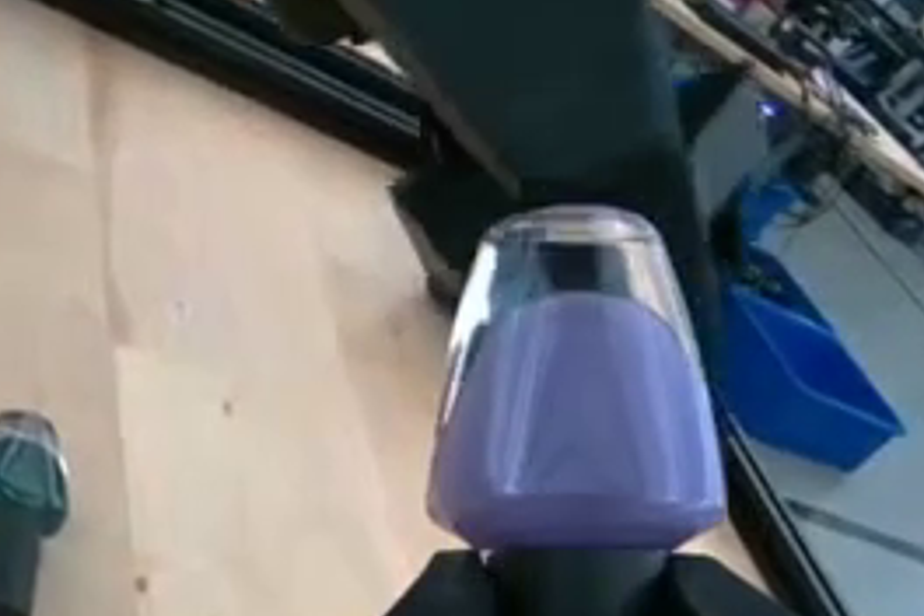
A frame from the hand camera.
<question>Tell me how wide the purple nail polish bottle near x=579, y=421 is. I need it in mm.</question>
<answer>Just about 23 mm.</answer>
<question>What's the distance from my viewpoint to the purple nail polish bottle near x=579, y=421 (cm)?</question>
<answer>The camera is 9.8 cm from the purple nail polish bottle near x=579, y=421.</answer>
